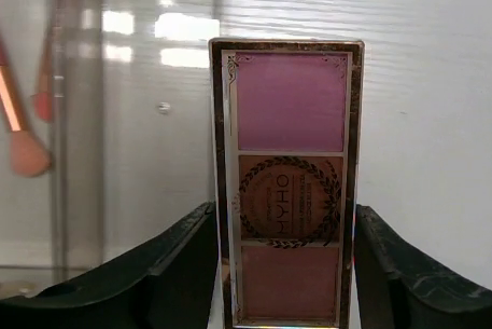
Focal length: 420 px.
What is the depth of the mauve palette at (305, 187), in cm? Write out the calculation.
Physical size ≈ 4.5 cm
Edges: (216, 186), (354, 189)
Size in pixels = sqrt((354 - 216)^2 + (189 - 186)^2) = 138 px
Distance = focal length * physical size / size in pixels = 420 * 4.5 / 138 = 13.7 cm
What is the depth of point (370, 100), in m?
0.288
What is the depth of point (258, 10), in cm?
27.3
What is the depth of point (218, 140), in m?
0.137
